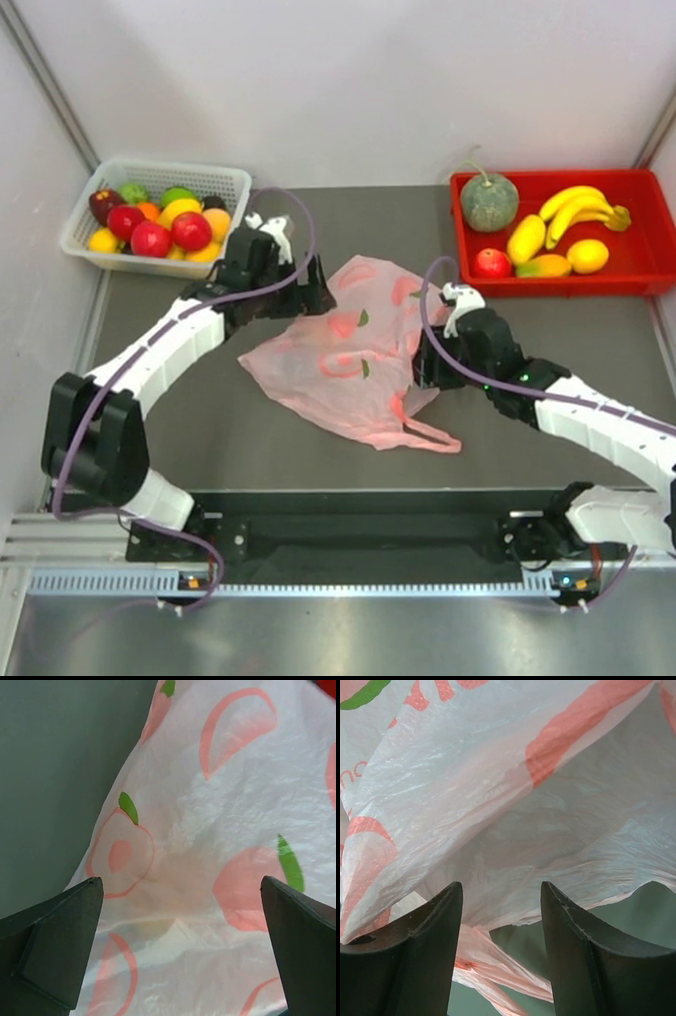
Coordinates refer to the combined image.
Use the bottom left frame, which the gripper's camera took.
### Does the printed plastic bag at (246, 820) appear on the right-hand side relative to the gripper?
yes

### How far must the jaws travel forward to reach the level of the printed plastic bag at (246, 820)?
2.1 in

